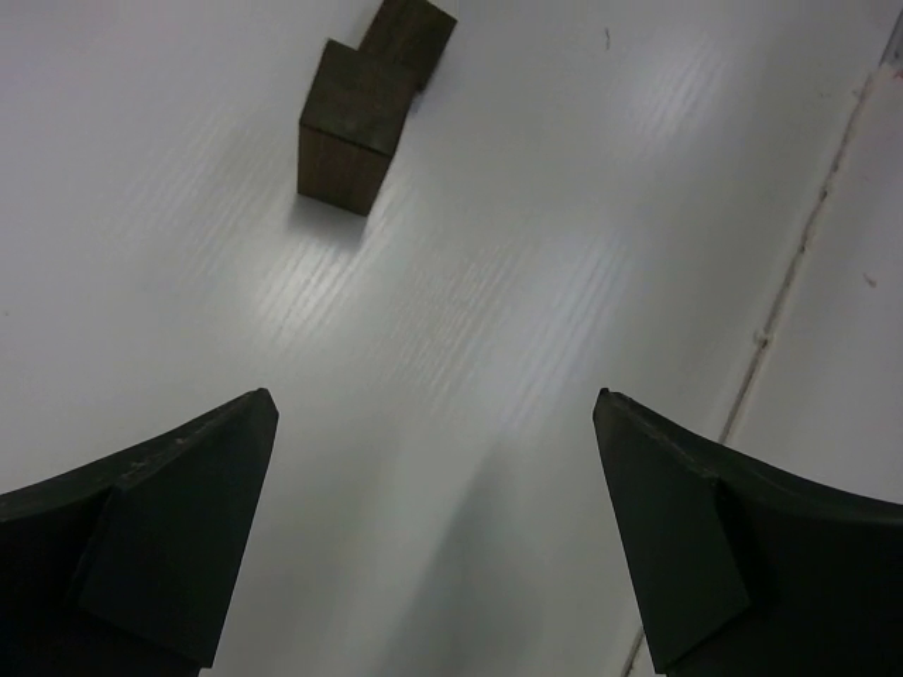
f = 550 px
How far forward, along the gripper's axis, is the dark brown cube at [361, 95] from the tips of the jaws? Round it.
Ignoring sideways offset, the dark brown cube at [361, 95] is ahead of the fingertips along the gripper's axis by 8 centimetres.

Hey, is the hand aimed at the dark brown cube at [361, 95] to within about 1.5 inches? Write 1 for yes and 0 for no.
0

